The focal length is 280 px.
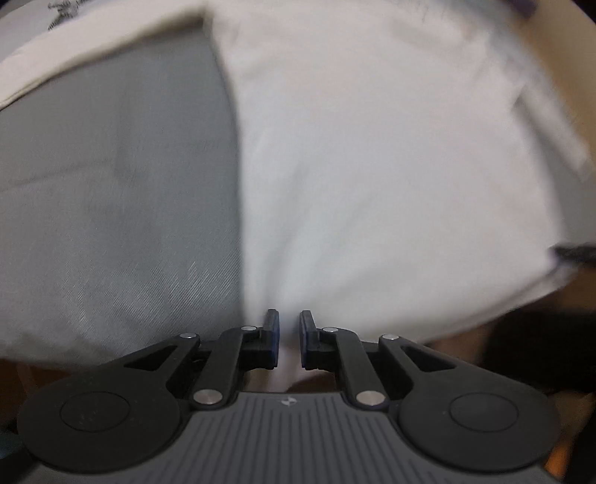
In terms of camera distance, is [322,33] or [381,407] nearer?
[381,407]

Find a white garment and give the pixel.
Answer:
[372,167]

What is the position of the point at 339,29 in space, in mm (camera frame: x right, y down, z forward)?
(53, -243, 234)

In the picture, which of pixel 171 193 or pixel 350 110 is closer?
pixel 171 193

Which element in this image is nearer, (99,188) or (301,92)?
(99,188)

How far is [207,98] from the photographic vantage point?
0.189m

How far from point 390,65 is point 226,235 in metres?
0.244

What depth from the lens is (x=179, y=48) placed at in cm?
19.5

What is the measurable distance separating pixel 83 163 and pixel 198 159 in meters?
0.095

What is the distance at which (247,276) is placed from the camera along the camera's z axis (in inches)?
6.56

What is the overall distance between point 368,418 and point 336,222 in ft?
0.466

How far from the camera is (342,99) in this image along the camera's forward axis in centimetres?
21.4

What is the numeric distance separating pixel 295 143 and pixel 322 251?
0.267 feet

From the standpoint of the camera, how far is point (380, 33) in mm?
238

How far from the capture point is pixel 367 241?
0.185m

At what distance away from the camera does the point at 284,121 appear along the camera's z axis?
0.646ft

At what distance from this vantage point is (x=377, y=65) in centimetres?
23.0

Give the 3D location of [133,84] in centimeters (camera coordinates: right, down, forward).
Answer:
(-13.5, -14.1, 17.9)
